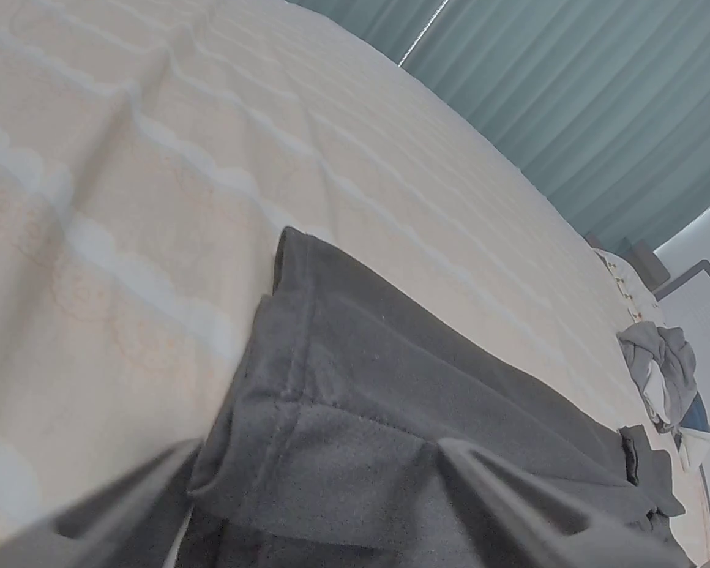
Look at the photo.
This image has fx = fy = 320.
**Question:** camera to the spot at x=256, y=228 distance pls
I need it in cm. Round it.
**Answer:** About 14 cm from the camera.

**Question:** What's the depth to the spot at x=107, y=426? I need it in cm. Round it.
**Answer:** Maybe 6 cm.

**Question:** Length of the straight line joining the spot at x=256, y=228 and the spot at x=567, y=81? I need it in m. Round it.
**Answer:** About 1.69 m apart.

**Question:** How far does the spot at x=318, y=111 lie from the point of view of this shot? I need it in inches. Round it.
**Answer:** I'd say 11 in.

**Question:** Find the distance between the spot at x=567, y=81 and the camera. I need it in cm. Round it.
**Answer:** It's 115 cm away.

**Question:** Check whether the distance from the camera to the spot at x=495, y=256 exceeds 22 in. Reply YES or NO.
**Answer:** NO

